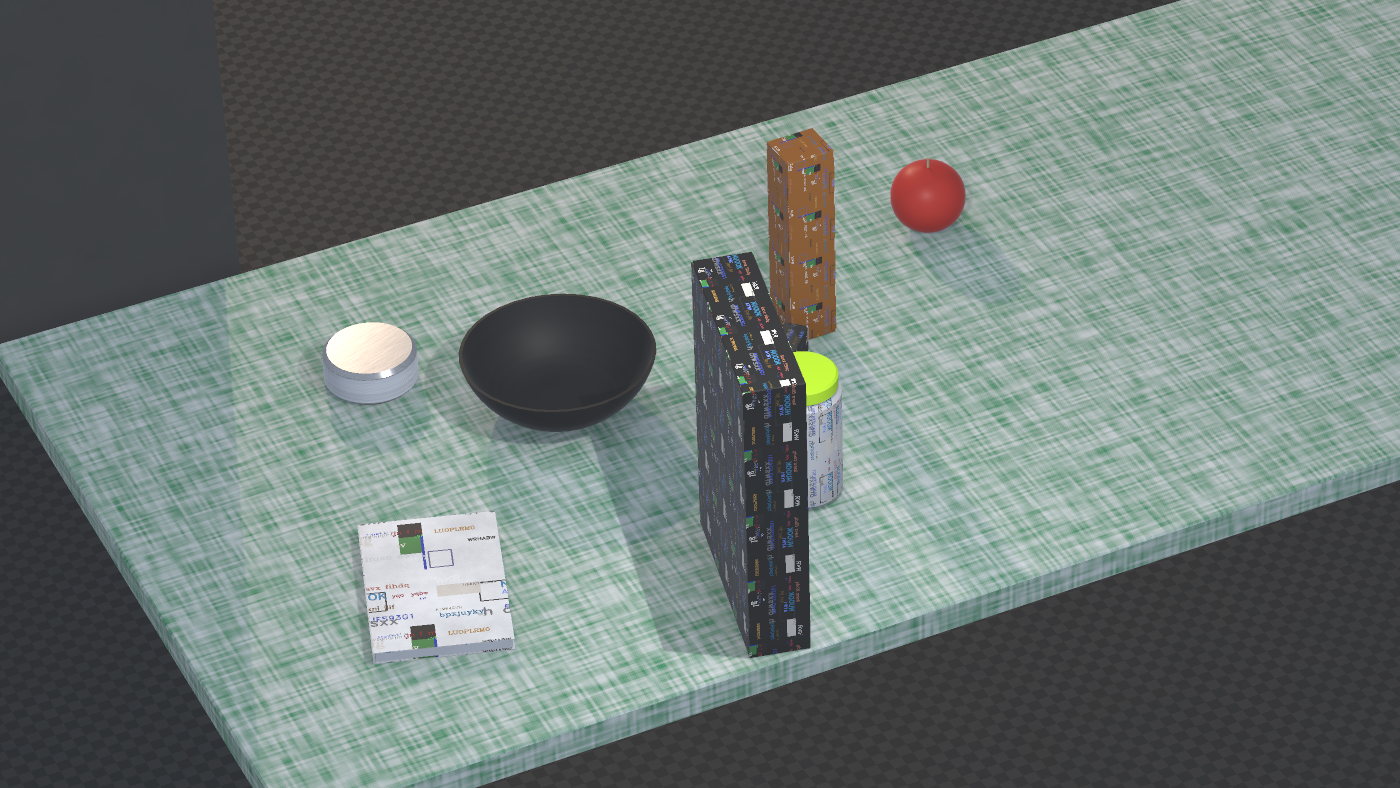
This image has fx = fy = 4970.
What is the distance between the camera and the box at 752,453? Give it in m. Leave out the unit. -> 4.02
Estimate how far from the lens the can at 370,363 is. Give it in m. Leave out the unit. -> 4.43
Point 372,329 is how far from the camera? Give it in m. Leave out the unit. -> 4.47
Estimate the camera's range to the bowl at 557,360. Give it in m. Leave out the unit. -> 4.47
